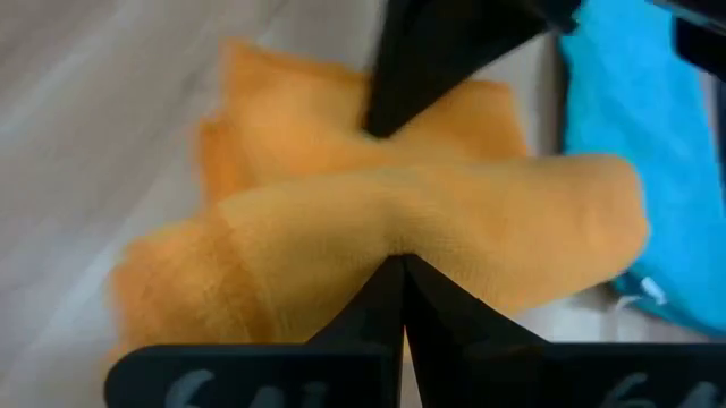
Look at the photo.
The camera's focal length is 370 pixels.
Of the spot at pixel (648, 253) and the spot at pixel (108, 142), the lower depth value goes to the spot at pixel (108, 142).
Of the spot at pixel (191, 160) and the spot at pixel (445, 263), the lower depth value goes to the spot at pixel (445, 263).
Of the spot at pixel (445, 54) and the spot at pixel (3, 286), the lower depth value goes to the spot at pixel (3, 286).
In this image, the depth of the spot at pixel (75, 108) is roughly 0.116 metres.
As the crow flies, the spot at pixel (648, 253) to the spot at pixel (445, 54) is 0.162 metres.
